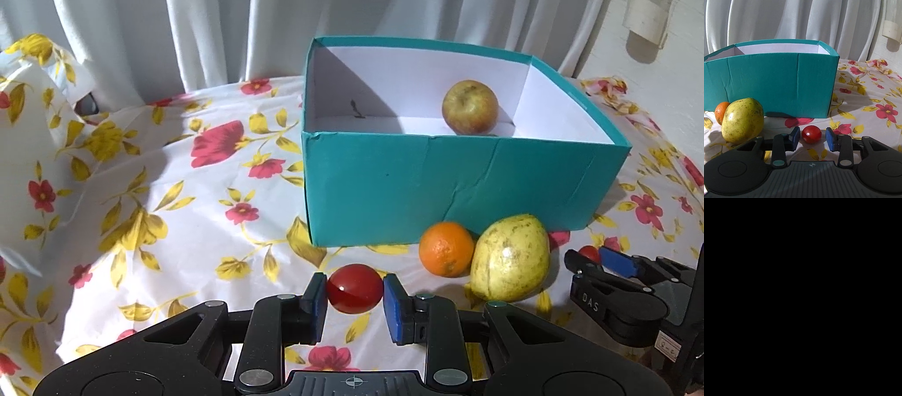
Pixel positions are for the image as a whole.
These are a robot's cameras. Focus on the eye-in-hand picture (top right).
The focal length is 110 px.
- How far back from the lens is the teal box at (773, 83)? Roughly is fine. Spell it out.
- Six inches.
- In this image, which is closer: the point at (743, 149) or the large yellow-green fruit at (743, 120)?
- The point at (743, 149).
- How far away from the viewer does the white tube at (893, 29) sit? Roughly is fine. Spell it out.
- Twelve inches.
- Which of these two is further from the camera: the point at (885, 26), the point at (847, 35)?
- The point at (847, 35).
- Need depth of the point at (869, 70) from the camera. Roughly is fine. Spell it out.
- Eighteen inches.
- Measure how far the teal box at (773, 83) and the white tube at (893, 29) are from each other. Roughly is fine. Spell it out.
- Twenty inches.
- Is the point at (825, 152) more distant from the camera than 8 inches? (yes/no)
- No.
